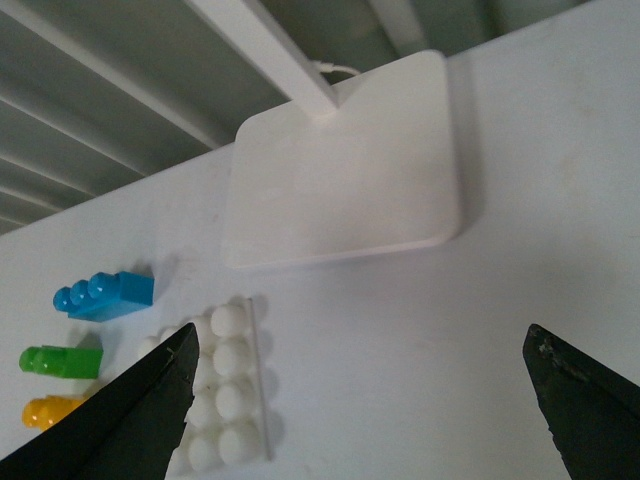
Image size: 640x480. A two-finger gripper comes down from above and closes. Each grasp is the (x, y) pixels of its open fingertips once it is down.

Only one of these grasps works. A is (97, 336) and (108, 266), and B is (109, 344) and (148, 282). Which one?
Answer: A

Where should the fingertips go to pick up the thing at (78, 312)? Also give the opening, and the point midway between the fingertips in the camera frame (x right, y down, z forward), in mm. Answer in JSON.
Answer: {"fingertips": [[101, 330], [109, 270]], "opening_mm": 66, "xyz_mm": [-230, 58, 423]}

